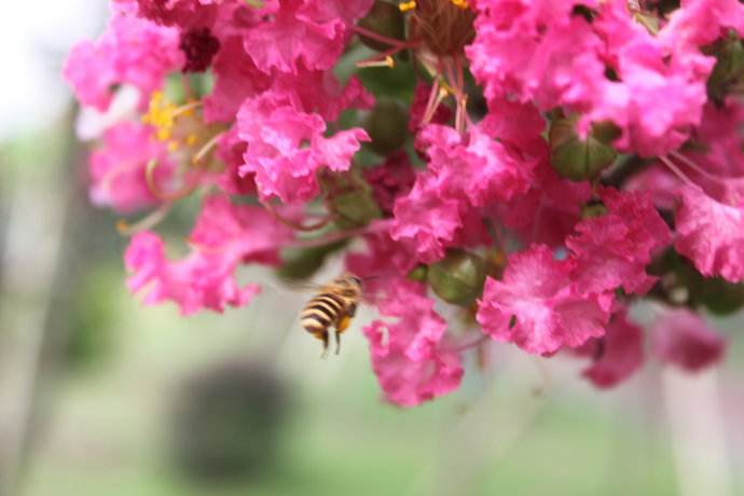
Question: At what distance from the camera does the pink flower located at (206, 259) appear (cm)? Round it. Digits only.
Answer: 29

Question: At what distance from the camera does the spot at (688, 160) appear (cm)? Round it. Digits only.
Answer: 26

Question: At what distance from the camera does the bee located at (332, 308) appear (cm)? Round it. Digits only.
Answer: 27

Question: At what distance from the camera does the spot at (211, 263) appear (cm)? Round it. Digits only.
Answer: 29

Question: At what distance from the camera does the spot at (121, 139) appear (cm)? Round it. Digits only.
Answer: 31

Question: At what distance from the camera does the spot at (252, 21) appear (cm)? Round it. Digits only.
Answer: 25

